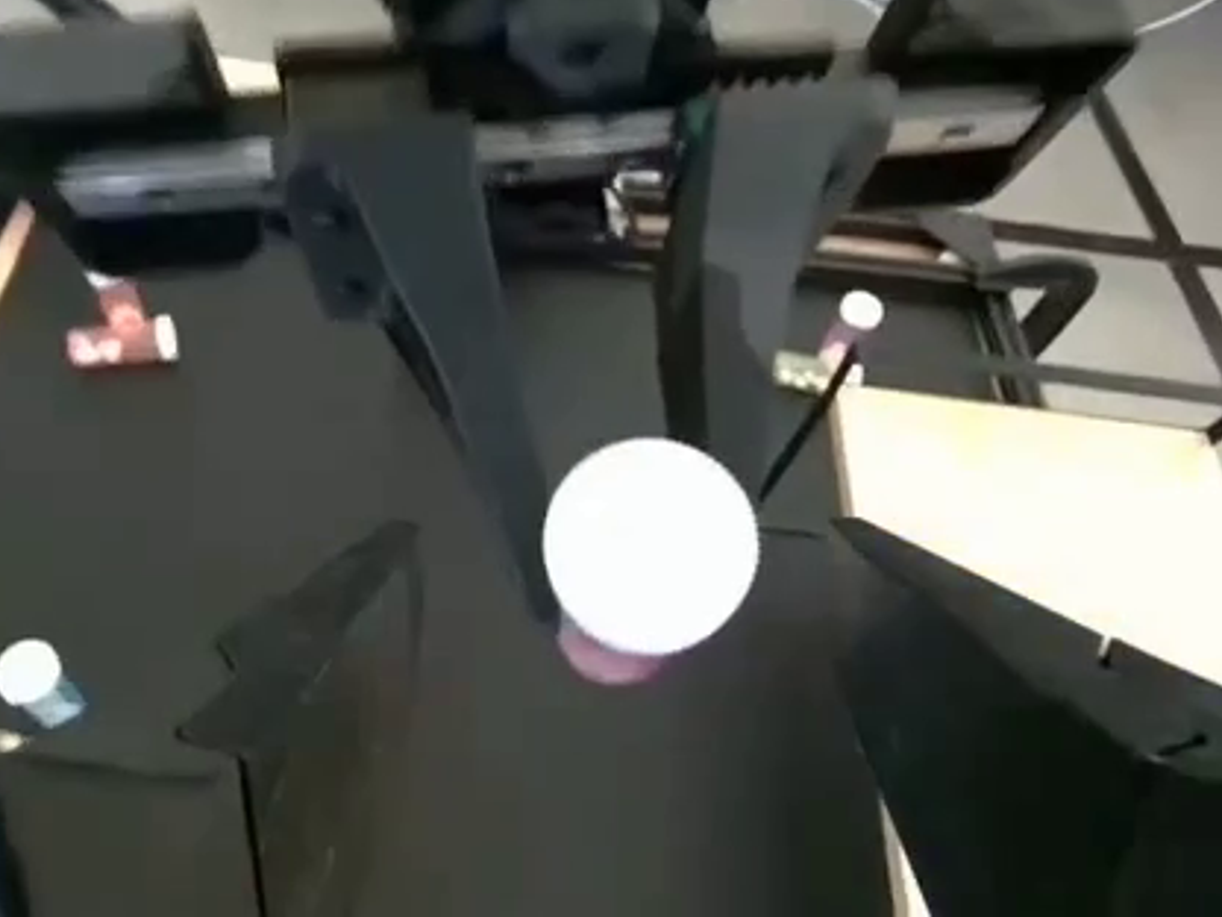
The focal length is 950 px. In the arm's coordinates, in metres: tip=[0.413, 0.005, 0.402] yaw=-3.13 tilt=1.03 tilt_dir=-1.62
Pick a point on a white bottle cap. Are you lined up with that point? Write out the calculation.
White bottle cap: at (650, 524)
Where the gripper would land, going straight down: (611, 578)
Offset right in the image ≈ 0.005 m
Offset up in the image ≈ 0.006 m
Image right, in the arm's axes = (cos(yaw), sin(yaw)) = (cos(-3.13), sin(-3.13)) = (-1.000, -0.012)
Image up, in the arm's axes = (-sin(yaw), cos(yaw)) = (0.012, -1.000)
Move = offset right * image right + offset up * image up = 0.005 * (-1.000, -0.012) + 0.006 * (0.012, -1.000) = (-0.005, -0.006) m
New position = tip + move = (0.413, 0.005) + (-0.005, -0.006) = (0.408, -0.001) m
Length of the move = sqrt((-0.005)^2 + (-0.006)^2) = 0.008 m
Lined up (within 0.02 m)? 0.008 < 0.02, so yes
